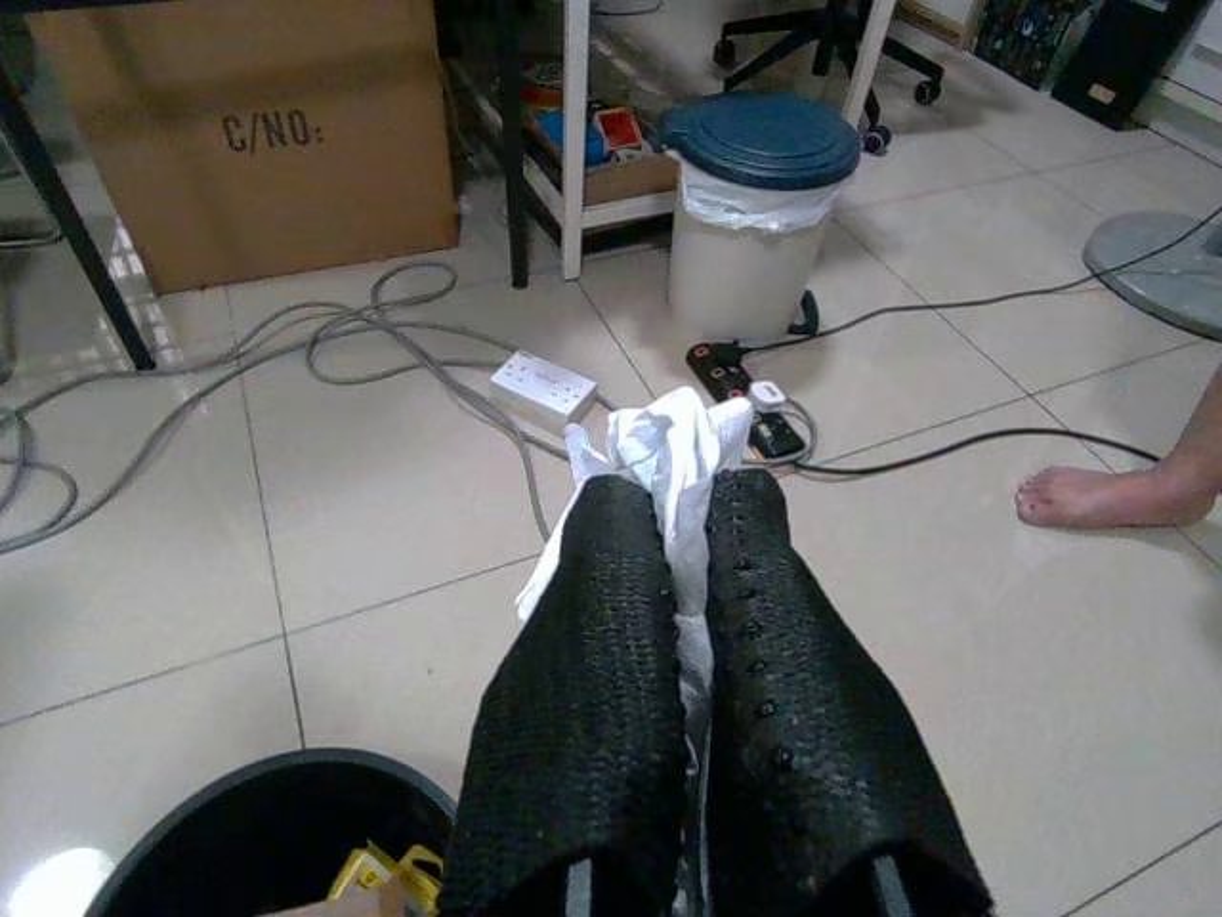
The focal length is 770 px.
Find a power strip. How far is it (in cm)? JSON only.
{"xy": [545, 392], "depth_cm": 108.8}
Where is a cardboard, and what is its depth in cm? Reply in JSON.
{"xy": [264, 134], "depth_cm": 111.3}
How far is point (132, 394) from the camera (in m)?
1.097
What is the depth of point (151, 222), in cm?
114.9
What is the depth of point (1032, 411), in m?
1.175
